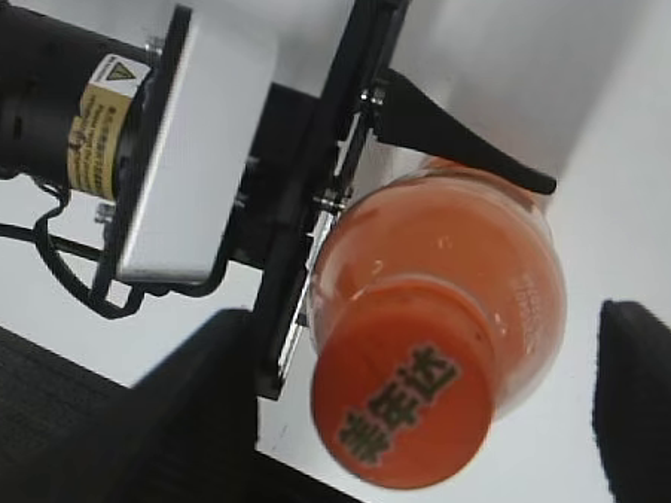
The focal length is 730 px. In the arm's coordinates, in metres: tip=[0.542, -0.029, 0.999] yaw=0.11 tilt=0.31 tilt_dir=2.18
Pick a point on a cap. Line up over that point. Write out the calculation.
Cap: at (403, 399)
Spot straight below the gripper: (427, 360)
Gap right in the picture: about -0.002 m
Gap up in the picture: about -0.004 m
Picture right, in the arm's axes = (cos(yaw), sin(yaw)) = (cos(0.11), sin(0.11)) = (0.994, 0.110)
Picture up, in the arm's axes = (-sin(yaw), cos(yaw)) = (-0.110, 0.994)
Move = gap right * picture right + gap up * picture up = -0.002 * (0.994, 0.110) + (-0.004) * (-0.110, 0.994) = (-0.002, -0.004) m
Goal = tip + move = (0.542, -0.029) + (-0.002, -0.004) = (0.540, -0.033) m
Distance to move = sqrt((-0.002)^2 + (-0.004)^2) = 0.004 m
Already lined up (within 0.02 m)? 0.004 < 0.02, so yes
